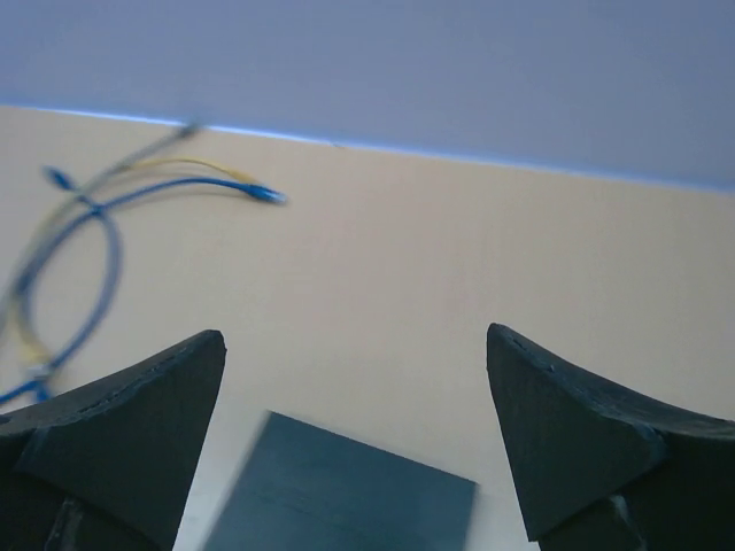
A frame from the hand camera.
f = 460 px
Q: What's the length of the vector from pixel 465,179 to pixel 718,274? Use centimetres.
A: Around 26.2cm.
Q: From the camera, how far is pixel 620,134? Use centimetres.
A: Its depth is about 47.3cm.
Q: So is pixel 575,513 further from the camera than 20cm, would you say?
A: No
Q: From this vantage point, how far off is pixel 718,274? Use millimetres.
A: 424mm from the camera.
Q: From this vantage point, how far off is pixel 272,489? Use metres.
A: I'd say 0.295m.
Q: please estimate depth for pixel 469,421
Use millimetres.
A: Close to 345mm.
